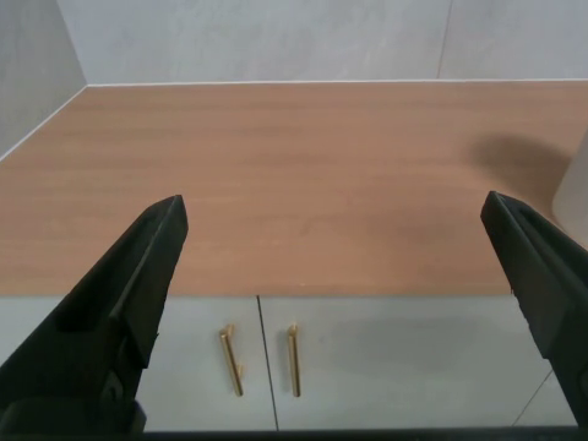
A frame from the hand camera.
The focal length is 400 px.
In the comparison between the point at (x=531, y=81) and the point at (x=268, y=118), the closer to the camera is the point at (x=268, y=118).
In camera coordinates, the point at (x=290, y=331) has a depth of 48.9 cm.
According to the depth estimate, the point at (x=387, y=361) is 55.7 cm from the camera.
